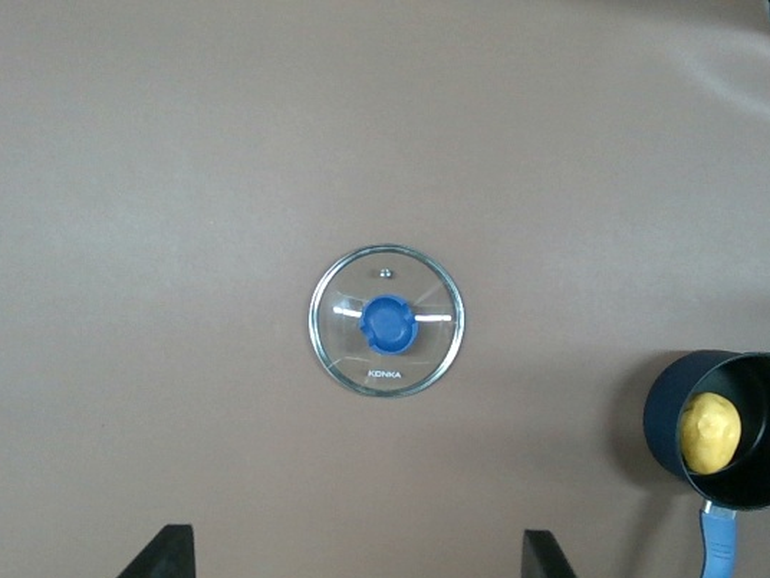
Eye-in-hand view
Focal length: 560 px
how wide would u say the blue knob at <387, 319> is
Probably around 5.5cm.
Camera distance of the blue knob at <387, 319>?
57.1cm or so.
